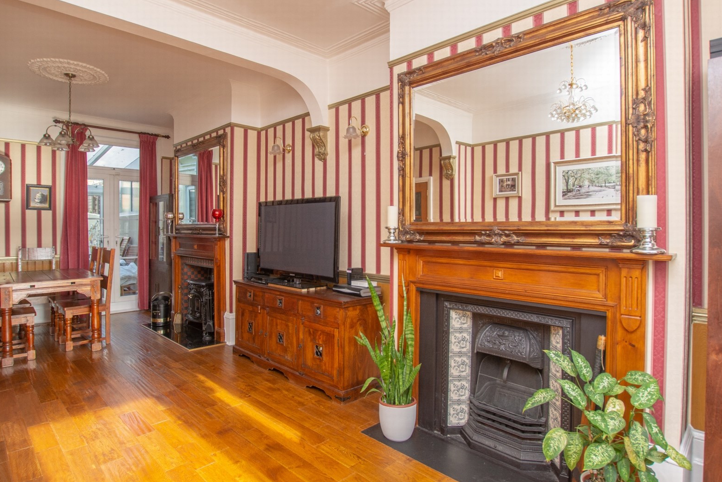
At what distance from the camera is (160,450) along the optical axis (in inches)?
93.3

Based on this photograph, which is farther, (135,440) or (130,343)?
(130,343)

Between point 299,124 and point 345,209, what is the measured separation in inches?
45.6

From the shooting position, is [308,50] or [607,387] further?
[308,50]

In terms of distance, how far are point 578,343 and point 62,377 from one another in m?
3.96

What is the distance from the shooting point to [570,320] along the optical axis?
6.90 feet

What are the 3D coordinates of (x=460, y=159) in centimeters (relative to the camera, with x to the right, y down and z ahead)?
(57, -47, 251)

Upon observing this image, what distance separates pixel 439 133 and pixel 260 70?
188 cm

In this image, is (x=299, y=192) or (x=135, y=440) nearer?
(x=135, y=440)

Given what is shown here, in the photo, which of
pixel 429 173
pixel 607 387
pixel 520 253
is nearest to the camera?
pixel 607 387

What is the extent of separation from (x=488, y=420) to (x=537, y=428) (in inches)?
11.0

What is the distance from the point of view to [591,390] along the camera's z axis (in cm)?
172

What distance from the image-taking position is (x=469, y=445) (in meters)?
2.46

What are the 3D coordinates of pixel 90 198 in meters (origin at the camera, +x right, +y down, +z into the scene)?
(-4.07, -0.63, 6.35)

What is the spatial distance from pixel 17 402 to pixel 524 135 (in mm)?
3849

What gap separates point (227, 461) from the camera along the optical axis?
2261mm

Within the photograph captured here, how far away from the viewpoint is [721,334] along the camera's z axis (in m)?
1.72

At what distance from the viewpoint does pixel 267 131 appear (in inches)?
190

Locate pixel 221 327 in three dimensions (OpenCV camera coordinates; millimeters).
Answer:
(-1585, 991, 4772)

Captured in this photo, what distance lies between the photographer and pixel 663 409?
1.84 m

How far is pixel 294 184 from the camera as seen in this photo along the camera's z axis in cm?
441

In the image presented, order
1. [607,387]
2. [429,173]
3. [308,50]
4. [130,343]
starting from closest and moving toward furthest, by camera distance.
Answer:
1. [607,387]
2. [429,173]
3. [308,50]
4. [130,343]

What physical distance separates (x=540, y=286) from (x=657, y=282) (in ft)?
1.57
